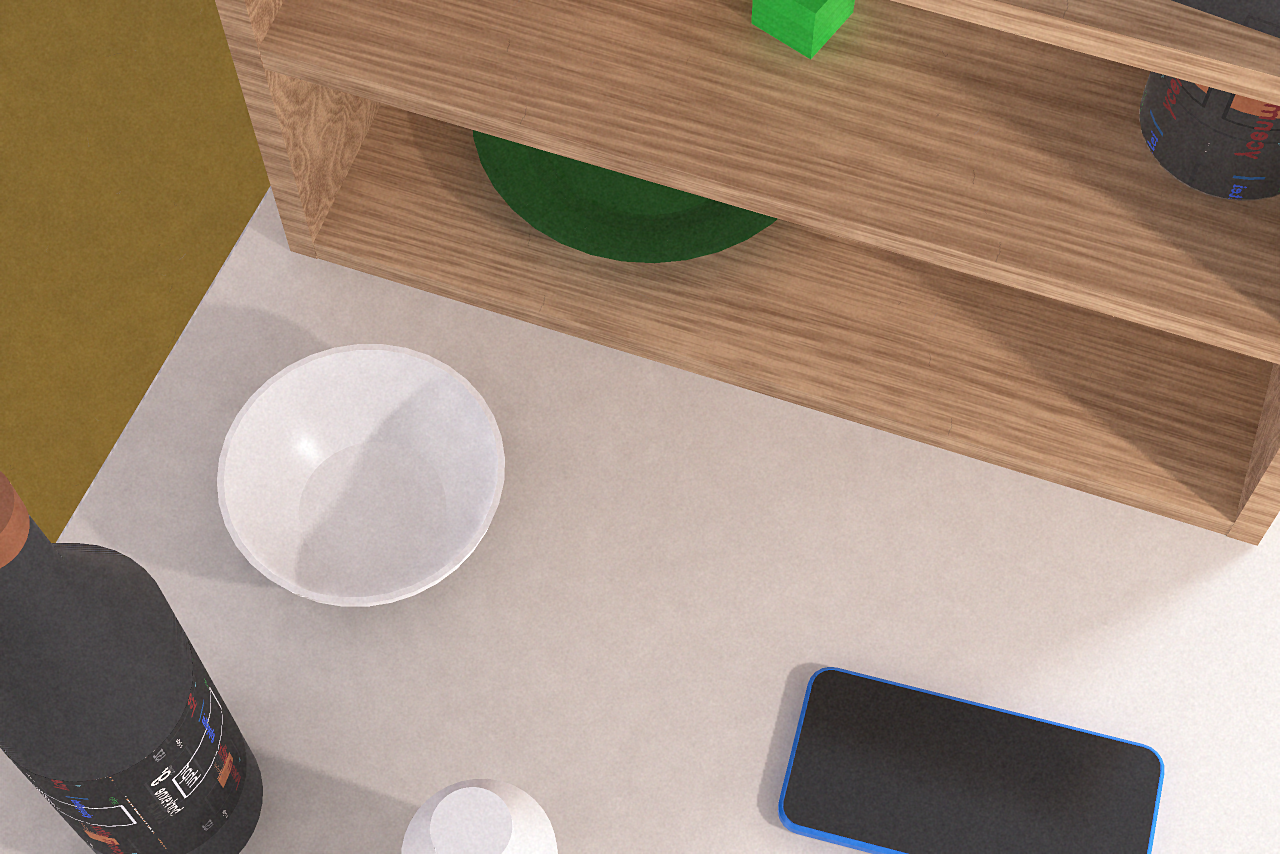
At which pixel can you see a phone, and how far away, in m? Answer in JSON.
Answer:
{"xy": [960, 776], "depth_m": 0.886}

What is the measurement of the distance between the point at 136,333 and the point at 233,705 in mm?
907

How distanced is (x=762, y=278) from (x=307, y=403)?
220 mm

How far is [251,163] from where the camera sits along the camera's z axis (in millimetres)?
1838

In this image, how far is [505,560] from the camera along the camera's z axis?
37.06 inches

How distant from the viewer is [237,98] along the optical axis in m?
1.869

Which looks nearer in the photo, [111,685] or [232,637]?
[111,685]

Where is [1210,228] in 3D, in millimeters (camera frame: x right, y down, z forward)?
(223, -78, 822)

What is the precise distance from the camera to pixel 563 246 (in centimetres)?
99.8

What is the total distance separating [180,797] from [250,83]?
0.301 m

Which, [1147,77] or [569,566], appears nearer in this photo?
[1147,77]

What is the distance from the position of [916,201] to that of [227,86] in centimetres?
116.9

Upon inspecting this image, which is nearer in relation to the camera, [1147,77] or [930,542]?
[1147,77]

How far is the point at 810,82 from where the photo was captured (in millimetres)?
854

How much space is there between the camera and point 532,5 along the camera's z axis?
0.873m

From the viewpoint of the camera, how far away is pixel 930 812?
0.880 meters

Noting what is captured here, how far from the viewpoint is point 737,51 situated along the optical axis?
0.862 m

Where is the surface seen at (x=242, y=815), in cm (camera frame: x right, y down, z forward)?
(-16.3, 16.0, 86.4)
